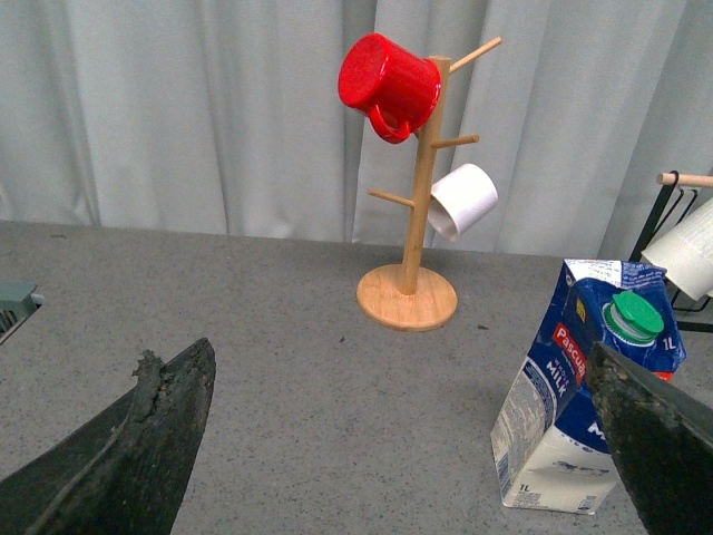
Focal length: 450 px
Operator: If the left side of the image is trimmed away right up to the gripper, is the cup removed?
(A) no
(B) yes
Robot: (A) no
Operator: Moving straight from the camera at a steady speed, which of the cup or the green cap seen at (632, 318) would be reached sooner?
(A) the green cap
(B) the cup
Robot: (A) the green cap
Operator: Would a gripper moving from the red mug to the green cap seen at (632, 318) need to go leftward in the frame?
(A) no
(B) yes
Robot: (A) no
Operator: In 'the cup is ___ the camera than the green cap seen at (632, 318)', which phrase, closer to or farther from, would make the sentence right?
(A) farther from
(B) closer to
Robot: (A) farther from
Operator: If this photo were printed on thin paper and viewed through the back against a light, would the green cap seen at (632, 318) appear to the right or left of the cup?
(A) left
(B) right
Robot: (A) left
